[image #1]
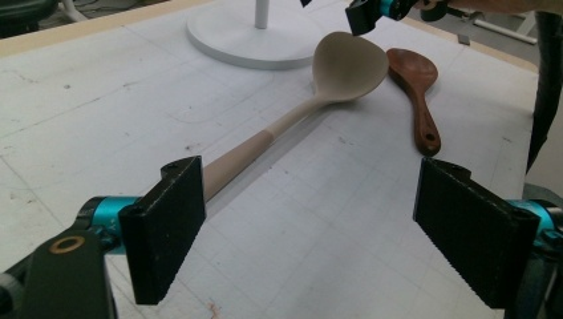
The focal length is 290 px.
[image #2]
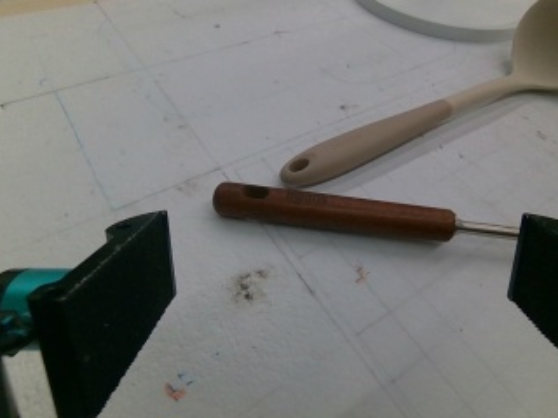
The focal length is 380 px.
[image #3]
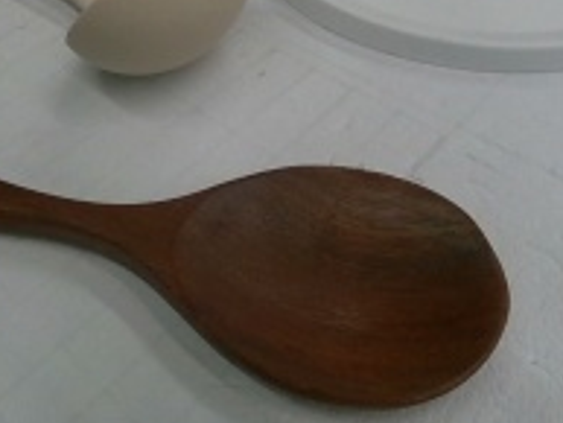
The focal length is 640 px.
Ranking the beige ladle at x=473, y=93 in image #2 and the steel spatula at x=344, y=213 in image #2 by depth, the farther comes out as the beige ladle.
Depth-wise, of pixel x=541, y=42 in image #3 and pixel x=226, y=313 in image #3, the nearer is pixel x=226, y=313 in image #3.
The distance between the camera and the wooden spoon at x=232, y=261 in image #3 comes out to 0.18 meters.
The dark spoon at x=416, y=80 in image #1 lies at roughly 0.36 meters from the camera.
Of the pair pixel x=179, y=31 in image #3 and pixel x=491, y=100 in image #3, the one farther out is pixel x=491, y=100 in image #3.
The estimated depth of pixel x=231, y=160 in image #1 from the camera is 0.23 meters.
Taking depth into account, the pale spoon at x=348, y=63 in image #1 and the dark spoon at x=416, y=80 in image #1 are 0.10 meters apart.
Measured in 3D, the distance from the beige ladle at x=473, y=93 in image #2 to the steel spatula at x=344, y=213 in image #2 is 0.16 meters.
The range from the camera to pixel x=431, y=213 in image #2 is 0.19 meters.
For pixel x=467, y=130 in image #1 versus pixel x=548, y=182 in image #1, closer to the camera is pixel x=467, y=130 in image #1.
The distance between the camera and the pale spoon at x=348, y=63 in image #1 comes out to 0.33 meters.
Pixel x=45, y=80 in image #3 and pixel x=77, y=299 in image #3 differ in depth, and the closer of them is pixel x=77, y=299 in image #3.
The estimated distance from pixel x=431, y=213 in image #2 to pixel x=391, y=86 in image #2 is 0.15 meters.
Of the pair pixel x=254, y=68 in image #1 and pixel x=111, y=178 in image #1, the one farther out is pixel x=254, y=68 in image #1.
